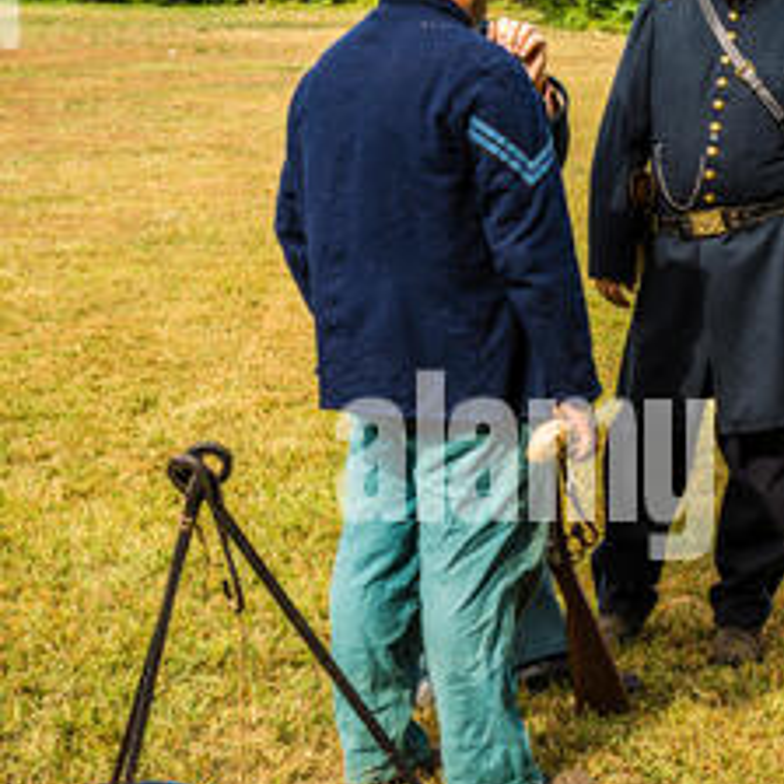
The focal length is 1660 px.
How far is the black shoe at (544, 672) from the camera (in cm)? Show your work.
Edges: (519, 680), (570, 668)
True size across the line of sight ≈ 16.1 cm
Apparent size = sqrt((570 - 519)^2 + (680 - 668)^2) = 52 px
Distance = focal length * true size / apparent size = 1660 * 16.1 / 52 = 514.0 cm
